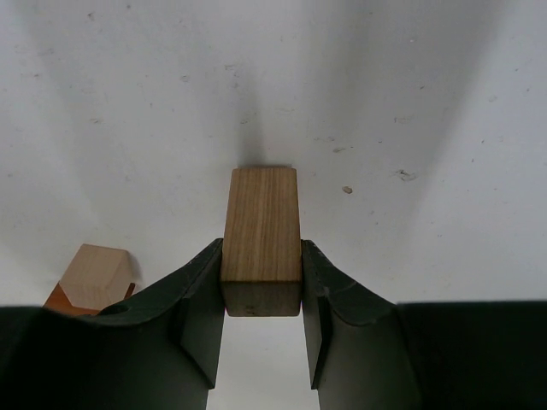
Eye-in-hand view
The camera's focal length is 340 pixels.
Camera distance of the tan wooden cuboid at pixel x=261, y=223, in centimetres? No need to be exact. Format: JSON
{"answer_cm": 13}

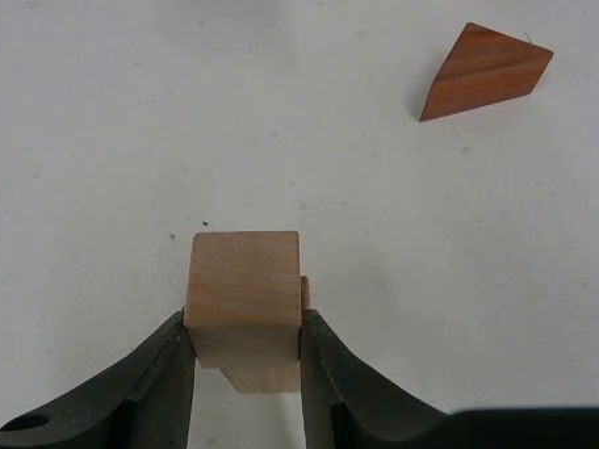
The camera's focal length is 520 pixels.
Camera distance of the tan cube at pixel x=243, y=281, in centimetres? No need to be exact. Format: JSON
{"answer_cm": 13}

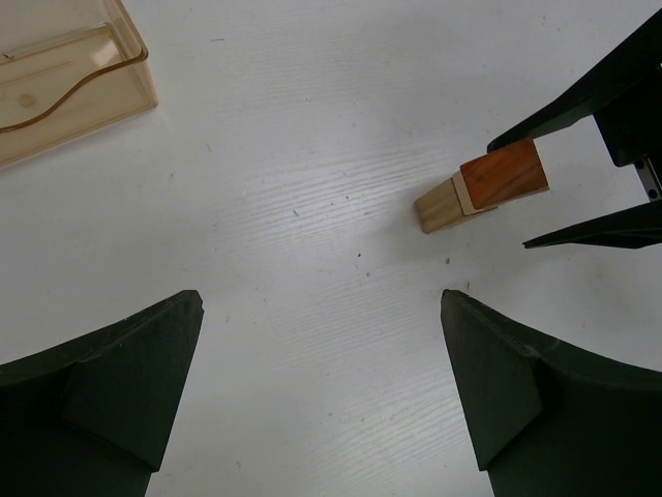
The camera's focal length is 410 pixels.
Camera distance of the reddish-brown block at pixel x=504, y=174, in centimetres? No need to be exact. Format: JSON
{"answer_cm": 24}

